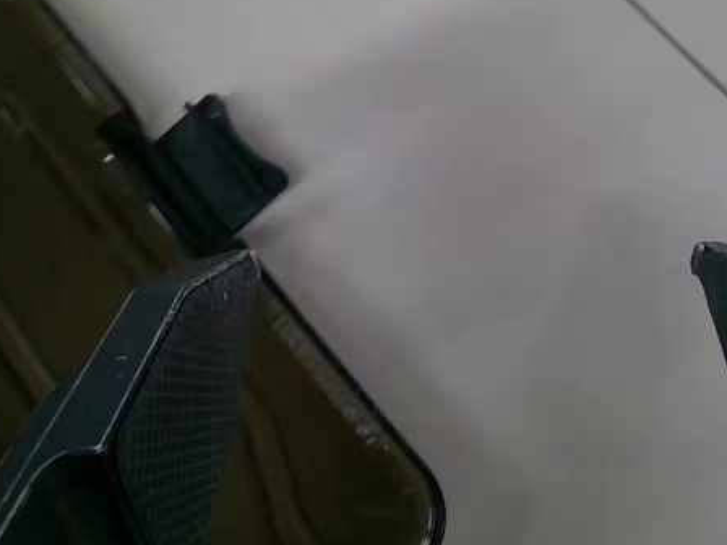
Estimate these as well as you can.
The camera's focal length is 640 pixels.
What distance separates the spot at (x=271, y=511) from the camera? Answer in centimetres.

13.2cm

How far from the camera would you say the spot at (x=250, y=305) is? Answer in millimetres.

103mm

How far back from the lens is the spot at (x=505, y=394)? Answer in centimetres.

14.0cm

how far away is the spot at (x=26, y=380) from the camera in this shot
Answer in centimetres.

14.4cm

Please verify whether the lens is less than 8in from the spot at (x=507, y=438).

yes

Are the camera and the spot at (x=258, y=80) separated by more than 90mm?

yes

